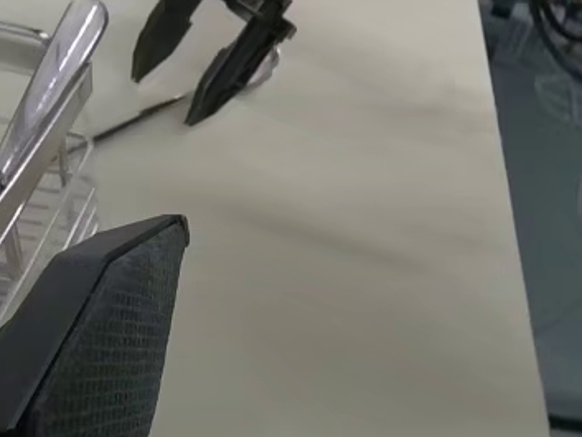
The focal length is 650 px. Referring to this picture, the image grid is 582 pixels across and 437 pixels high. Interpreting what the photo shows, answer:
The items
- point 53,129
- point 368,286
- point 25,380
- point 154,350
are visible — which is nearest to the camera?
point 25,380

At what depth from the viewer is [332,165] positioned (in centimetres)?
40.5

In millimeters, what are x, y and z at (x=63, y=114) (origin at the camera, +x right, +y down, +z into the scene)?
(-68, -31, 200)

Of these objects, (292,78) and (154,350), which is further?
(292,78)

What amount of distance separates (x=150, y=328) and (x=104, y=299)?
0.017m

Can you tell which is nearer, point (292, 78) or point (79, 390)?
point (79, 390)

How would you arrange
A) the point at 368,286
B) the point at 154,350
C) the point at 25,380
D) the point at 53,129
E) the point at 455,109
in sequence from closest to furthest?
the point at 25,380, the point at 154,350, the point at 53,129, the point at 368,286, the point at 455,109

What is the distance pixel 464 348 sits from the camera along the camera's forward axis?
32.3 cm

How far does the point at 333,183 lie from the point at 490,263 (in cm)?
10.3

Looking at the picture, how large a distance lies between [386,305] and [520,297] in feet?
0.261

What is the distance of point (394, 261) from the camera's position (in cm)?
35.8

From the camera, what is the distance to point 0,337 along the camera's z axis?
0.068m

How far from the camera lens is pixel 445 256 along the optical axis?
14.41 inches

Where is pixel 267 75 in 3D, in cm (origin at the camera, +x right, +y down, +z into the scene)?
(-1.5, -9.9, 45.1)

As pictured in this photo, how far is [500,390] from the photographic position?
30.9cm

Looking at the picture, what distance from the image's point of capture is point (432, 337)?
32.5cm

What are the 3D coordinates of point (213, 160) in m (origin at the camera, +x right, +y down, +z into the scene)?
(-0.045, -0.034, 0.390)

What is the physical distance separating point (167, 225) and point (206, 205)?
26.8 cm

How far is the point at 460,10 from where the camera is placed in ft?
1.985

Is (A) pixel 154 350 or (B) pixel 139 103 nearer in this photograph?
(A) pixel 154 350

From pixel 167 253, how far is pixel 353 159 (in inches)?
12.79

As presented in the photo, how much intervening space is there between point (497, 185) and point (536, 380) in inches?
5.78

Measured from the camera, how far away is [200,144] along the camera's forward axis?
399 millimetres
